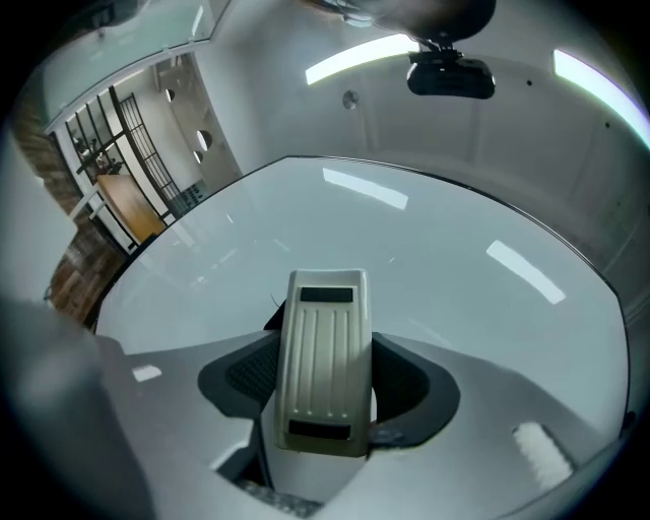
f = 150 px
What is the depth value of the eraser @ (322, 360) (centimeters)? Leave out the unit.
8.3
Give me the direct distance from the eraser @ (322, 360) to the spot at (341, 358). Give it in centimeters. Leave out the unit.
1.2
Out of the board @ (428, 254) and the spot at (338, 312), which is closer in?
spot at (338, 312)
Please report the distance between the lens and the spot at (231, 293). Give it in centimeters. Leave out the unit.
17.7
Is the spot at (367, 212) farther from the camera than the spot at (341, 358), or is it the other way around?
spot at (367, 212)
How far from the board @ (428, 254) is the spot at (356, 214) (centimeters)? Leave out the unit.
12.7
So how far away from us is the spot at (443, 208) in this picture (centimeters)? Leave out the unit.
23.3
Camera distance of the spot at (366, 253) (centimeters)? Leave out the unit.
18.9
